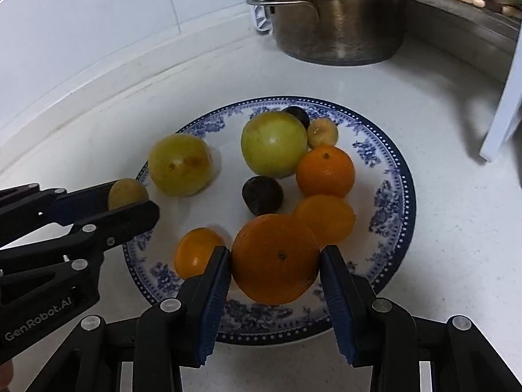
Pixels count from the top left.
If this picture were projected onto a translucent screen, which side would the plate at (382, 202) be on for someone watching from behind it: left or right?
left
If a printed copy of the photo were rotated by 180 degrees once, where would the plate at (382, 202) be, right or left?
left
